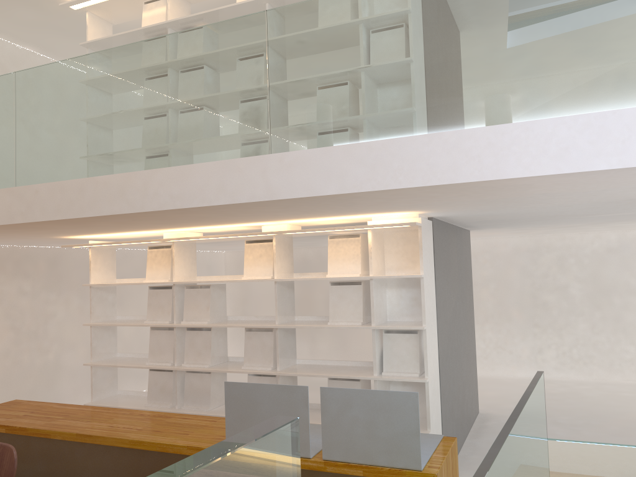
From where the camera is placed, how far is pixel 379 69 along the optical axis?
2551mm

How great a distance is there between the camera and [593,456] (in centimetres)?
217

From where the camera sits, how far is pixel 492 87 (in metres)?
2.35

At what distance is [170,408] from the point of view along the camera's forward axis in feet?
14.1

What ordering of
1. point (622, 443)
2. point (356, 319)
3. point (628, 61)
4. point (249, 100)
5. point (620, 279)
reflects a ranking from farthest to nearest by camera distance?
point (620, 279), point (622, 443), point (356, 319), point (249, 100), point (628, 61)

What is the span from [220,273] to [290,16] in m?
6.49

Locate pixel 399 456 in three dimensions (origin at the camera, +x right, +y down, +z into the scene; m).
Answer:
(0.35, 0.95, 2.39)

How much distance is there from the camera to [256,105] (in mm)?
2803

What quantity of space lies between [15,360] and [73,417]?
2.42 metres

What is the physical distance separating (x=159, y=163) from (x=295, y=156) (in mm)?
892

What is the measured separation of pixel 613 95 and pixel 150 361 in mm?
3718

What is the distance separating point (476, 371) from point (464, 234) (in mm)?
1379

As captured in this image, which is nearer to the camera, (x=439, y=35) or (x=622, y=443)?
(x=439, y=35)

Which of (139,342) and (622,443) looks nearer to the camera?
(622,443)

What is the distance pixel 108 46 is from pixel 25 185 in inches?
73.9

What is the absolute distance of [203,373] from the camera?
4269mm

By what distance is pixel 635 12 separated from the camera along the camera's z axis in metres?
2.15

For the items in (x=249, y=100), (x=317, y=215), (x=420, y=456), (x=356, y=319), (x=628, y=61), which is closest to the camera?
(x=628, y=61)

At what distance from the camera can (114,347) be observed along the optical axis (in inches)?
192

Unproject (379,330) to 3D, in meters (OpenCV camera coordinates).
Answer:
(0.41, 0.62, 3.73)

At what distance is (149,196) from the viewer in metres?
2.91

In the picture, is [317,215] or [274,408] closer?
[274,408]

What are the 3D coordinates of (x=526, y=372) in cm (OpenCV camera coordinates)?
(269, 174, 712)
